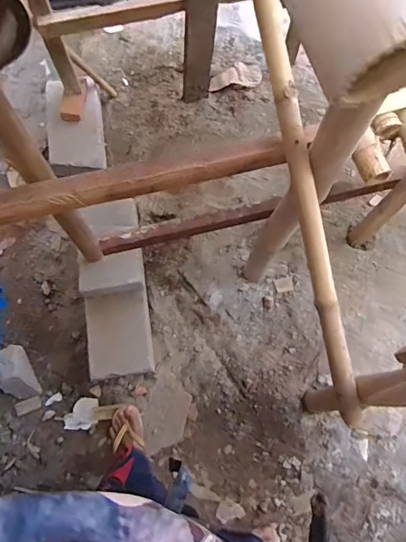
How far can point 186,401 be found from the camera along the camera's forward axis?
1.431 m

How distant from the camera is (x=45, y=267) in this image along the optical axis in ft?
5.240

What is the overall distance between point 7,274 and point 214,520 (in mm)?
1091

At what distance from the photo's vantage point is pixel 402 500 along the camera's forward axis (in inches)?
51.96

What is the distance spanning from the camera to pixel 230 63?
5.494 ft

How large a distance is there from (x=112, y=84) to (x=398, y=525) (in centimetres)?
176.8

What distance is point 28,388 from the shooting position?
1504 mm

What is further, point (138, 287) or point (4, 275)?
point (4, 275)

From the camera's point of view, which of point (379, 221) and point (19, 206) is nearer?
point (19, 206)

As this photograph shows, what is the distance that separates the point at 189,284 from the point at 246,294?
19.7 centimetres

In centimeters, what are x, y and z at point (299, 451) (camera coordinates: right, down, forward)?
(28.4, 53.0, 134.4)

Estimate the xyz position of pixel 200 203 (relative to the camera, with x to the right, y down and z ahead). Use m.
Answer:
(-0.010, -0.229, 1.454)

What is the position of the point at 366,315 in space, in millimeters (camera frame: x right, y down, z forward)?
(496, 134, 1366)

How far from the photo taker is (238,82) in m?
1.641

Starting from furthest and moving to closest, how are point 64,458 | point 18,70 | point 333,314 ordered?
1. point 18,70
2. point 64,458
3. point 333,314

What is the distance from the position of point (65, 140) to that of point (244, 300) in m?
0.897

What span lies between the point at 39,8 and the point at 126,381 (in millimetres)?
1185

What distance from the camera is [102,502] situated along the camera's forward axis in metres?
0.445

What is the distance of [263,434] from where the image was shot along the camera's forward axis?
1377mm

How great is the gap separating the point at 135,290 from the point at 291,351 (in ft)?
1.678

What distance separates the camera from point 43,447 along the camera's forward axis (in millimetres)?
1491

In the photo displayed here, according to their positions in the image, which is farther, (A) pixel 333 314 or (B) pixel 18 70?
(B) pixel 18 70

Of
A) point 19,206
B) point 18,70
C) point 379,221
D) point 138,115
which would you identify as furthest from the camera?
point 18,70
